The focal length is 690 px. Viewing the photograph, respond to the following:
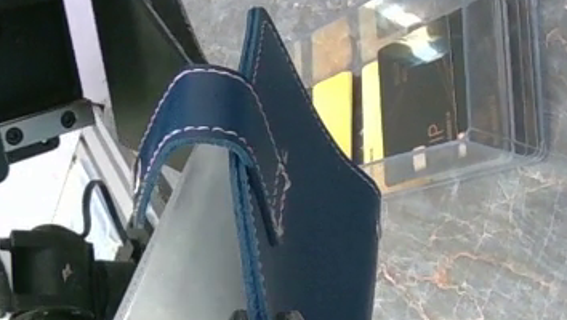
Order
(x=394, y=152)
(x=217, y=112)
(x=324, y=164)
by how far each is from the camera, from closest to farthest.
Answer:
(x=217, y=112) < (x=324, y=164) < (x=394, y=152)

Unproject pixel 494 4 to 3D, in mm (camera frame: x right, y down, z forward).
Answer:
(109, -80, 371)

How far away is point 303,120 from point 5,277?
0.080 meters

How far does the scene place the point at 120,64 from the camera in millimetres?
221

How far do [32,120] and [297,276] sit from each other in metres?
0.121

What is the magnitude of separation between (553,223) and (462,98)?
8.0cm

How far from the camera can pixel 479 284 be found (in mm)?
363

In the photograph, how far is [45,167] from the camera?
0.861 m

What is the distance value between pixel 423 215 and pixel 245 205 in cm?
27.9

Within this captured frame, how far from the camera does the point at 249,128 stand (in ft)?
0.465

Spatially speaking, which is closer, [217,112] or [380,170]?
[217,112]

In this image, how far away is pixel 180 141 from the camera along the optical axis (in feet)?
0.446

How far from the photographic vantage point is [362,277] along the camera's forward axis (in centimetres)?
18.4

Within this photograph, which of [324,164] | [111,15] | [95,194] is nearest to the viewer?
[324,164]

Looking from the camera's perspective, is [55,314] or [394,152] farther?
[55,314]

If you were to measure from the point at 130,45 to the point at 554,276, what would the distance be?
23.0 centimetres

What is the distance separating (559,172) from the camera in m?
0.339

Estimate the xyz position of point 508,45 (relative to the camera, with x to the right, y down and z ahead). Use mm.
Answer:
(115, -57, 363)

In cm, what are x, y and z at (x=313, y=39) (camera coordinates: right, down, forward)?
(2.1, -8.3, 49.8)

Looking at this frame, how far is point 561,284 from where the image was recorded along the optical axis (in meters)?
0.327

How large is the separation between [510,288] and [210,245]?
239 millimetres

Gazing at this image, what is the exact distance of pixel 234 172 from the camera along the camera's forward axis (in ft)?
0.465

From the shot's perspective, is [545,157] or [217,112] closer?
[217,112]
